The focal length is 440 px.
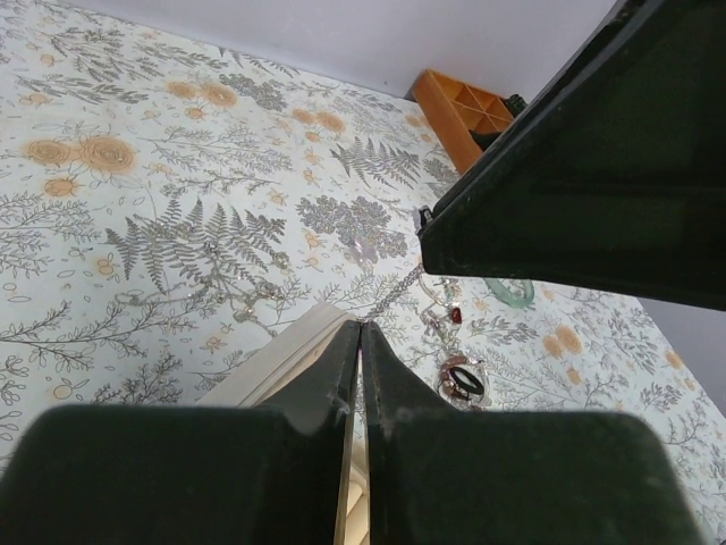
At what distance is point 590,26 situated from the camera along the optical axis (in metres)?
0.795

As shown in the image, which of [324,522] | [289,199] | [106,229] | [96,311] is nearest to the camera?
[324,522]

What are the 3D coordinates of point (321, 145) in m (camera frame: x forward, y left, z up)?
(0.539, 0.054, 0.162)

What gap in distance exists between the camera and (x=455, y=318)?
18.04 inches

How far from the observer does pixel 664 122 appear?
0.086m

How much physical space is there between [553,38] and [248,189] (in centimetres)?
66.9

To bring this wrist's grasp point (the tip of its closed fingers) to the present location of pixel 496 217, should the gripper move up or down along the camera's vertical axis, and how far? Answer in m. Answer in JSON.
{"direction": "up", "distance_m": 0.034}

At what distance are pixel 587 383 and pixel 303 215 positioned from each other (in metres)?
0.373

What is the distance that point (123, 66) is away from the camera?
0.456 meters

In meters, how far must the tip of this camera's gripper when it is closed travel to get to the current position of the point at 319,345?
0.074

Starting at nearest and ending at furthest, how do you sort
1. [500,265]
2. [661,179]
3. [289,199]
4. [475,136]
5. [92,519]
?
[92,519] < [661,179] < [500,265] < [289,199] < [475,136]

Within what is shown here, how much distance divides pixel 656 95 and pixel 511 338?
43.0 cm

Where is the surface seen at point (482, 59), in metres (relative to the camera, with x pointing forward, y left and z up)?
(0.774, -0.207, 0.387)

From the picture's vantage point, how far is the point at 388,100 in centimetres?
70.9

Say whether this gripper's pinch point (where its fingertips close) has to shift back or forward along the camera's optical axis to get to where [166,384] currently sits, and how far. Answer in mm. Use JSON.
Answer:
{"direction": "forward", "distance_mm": 140}

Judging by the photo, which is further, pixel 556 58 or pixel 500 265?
pixel 556 58

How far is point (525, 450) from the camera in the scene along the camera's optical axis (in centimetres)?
3.3

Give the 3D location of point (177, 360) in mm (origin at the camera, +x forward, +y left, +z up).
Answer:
(303, 130, -56)

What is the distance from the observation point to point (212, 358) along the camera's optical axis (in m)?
0.315

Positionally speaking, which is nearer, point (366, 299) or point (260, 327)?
point (260, 327)

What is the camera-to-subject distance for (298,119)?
0.551 m

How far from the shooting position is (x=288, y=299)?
1.242 feet

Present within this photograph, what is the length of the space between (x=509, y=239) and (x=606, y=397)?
0.488m

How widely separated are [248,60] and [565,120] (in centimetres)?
58.5

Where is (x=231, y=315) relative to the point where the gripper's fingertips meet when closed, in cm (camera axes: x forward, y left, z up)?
(19.4, 10.0, -1.0)

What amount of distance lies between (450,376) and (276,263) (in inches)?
7.39

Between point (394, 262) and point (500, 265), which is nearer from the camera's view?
point (500, 265)
